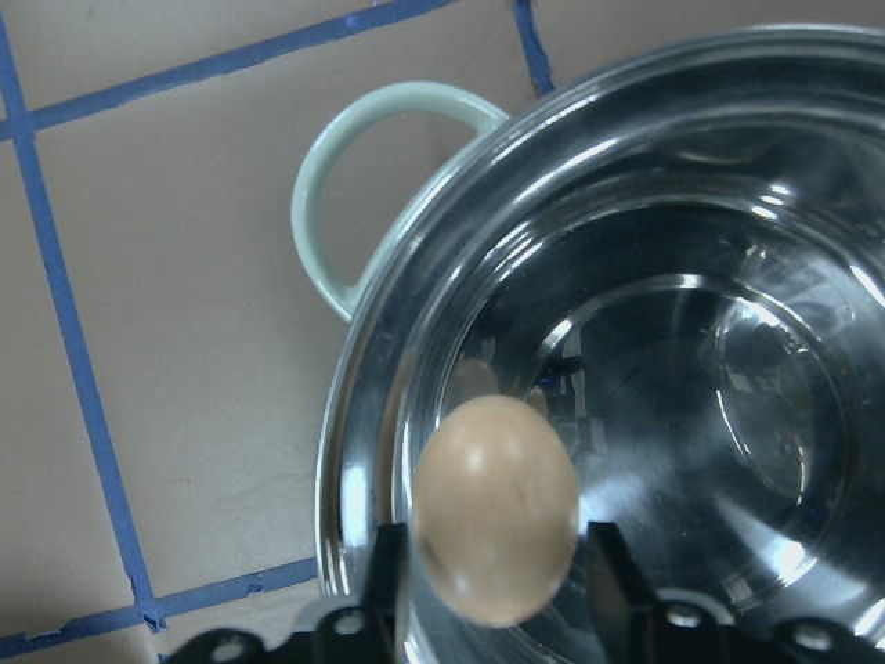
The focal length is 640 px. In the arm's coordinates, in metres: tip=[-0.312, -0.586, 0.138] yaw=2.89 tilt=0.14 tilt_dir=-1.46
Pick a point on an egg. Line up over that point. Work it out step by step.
Egg: pixel (492, 529)
Spot straight below the gripper: (495, 563)
Offset right in the image ~ -0.001 m
Offset up in the image ~ 0.013 m
Image right, in the arm's axes = (cos(yaw), sin(yaw)) = (cos(2.89), sin(2.89)) = (-0.969, 0.249)
Image up, in the arm's axes = (-sin(yaw), cos(yaw)) = (-0.249, -0.969)
Move = offset right * image right + offset up * image up = -0.001 * (-0.969, 0.249) + 0.013 * (-0.249, -0.969) = (-0.002, -0.013) m
New position = tip + move = (-0.312, -0.586) + (-0.002, -0.013) = (-0.314, -0.599) m
Distance to move = sqrt((-0.002)**2 + (-0.013)**2) = 0.013 m
Lined up before the move (within 0.02 m)? 0.013 < 0.02, so yes
